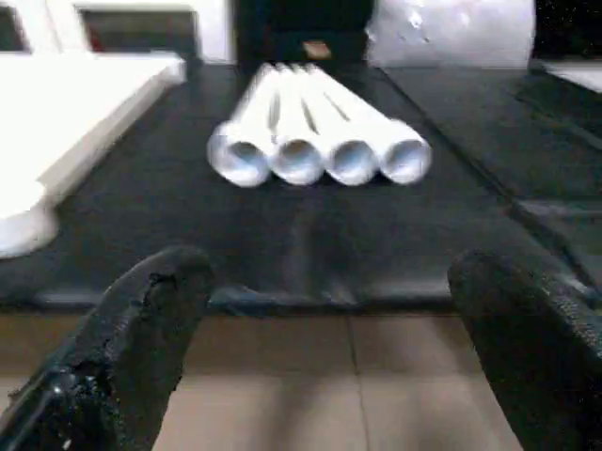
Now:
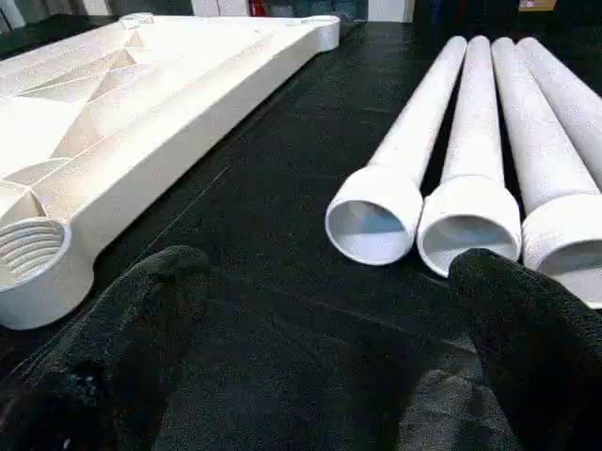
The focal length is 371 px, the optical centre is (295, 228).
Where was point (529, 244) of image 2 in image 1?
[328, 157]
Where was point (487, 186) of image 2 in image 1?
[303, 133]
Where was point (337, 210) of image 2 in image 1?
[225, 159]
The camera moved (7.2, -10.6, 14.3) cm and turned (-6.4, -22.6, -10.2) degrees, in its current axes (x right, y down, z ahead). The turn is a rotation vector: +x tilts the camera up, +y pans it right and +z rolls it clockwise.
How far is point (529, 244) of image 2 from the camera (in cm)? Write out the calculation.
Same point in image 1: (328, 157)
Lens distortion: small
Without the rotation = (328, 157) rotated by (6.4, 22.6, 10.2) degrees = (512, 123)
Shift in y = 123 − 244 = -121 px
Pixels from centre = 123 − 228 = -105 px
Depth = (focal length × move down − pixels from centre × move ahead) / shift = (371 × (-10.6) − (-105) × 14.3) / (-121) = (-3932.6 − (-1501.5)) / (-121) = -2431.1 / (-121) = 20.1 cm
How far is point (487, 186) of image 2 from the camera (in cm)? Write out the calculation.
Same point in image 1: (303, 133)
Lens distortion: small
Without the rotation = (303, 133) rotated by (6.4, 22.6, 10.2) degrees = (486, 92)
Shift in y = 92 − 186 = -94 px
Pixels from centre = 92 − 228 = -136 px
Depth = (focal length × move down − pixels from centre × move ahead) / shift = (371 × (-10.6) − (-136) × 14.3) / (-94) = (-3932.6 − (-1944.8)) / (-94) = -1987.8 / (-94) = 21.1 cm
